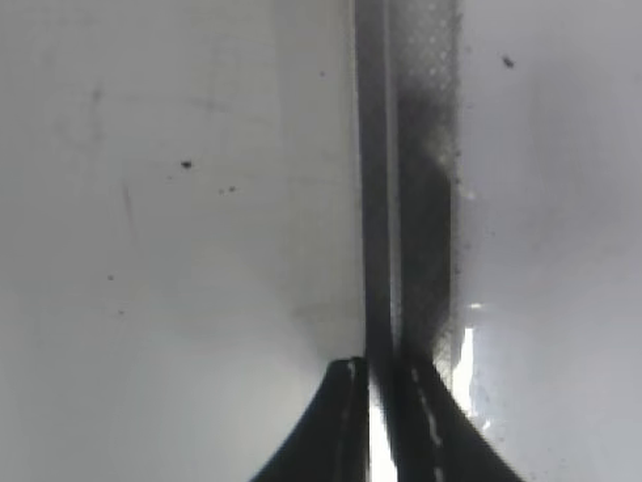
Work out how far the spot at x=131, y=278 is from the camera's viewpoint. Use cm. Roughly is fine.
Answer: Roughly 12 cm from the viewpoint.
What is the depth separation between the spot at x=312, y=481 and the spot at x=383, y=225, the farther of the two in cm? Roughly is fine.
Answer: 3 cm, approximately.
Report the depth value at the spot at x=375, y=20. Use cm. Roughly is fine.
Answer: 10 cm or so.
